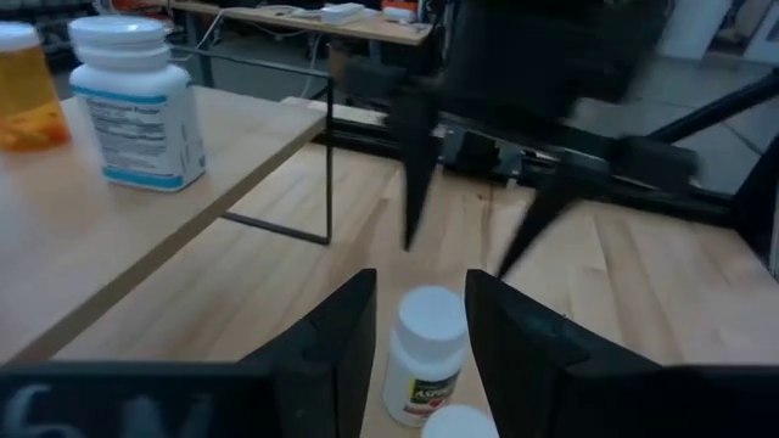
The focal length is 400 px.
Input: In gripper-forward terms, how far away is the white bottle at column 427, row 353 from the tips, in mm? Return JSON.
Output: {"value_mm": 92}
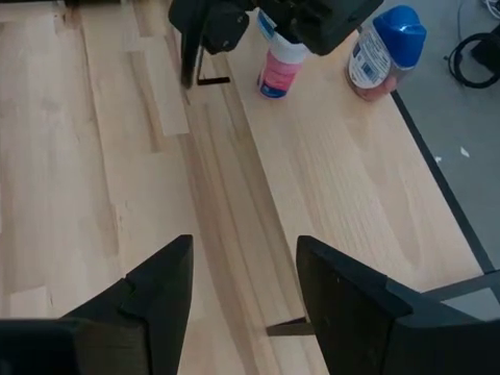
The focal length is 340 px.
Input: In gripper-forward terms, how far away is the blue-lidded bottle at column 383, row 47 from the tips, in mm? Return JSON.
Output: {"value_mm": 292}
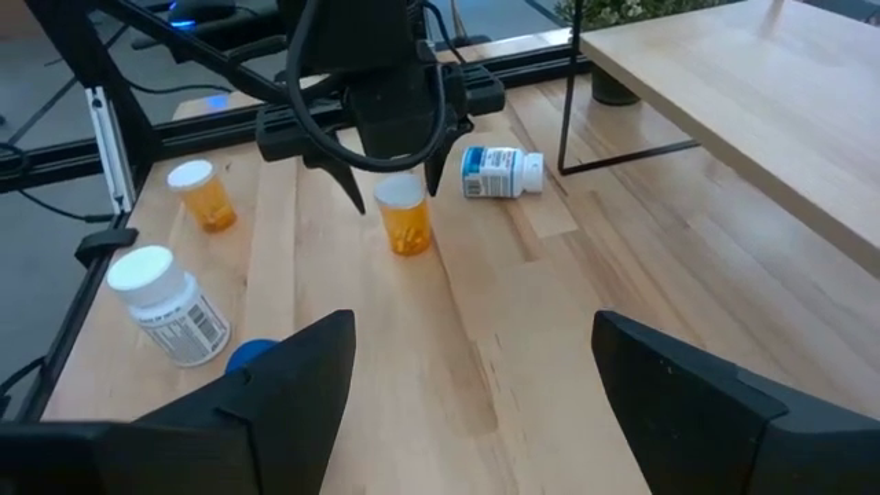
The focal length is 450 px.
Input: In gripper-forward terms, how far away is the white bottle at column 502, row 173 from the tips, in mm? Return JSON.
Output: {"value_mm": 348}
